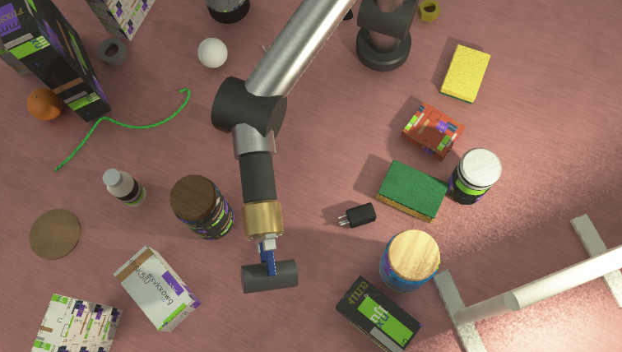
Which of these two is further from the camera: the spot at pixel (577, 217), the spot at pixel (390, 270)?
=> the spot at pixel (577, 217)
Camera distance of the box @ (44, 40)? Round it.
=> 0.83 m
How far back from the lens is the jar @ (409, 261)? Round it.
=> 0.80 m
